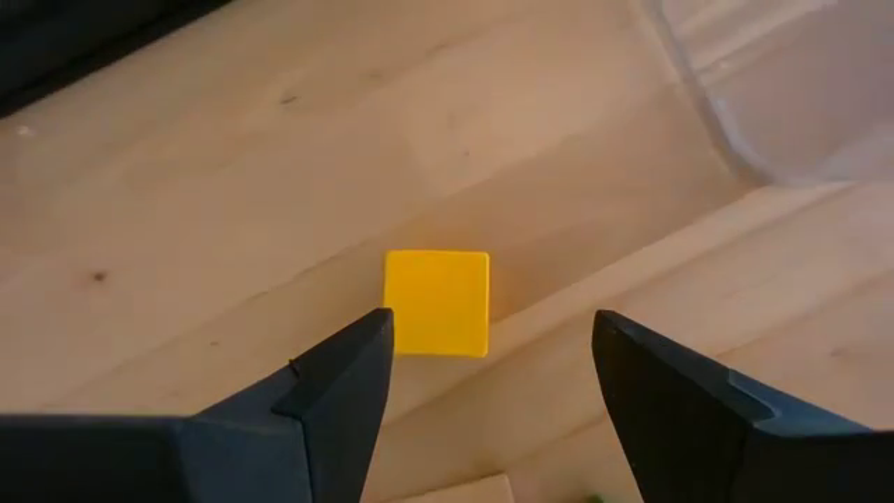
The lateral move that lines the hand up with the small yellow block is 1.5 centimetres left.
Only counting the approach direction, the small yellow block is forward of the fingertip plane by 3.0 centimetres.
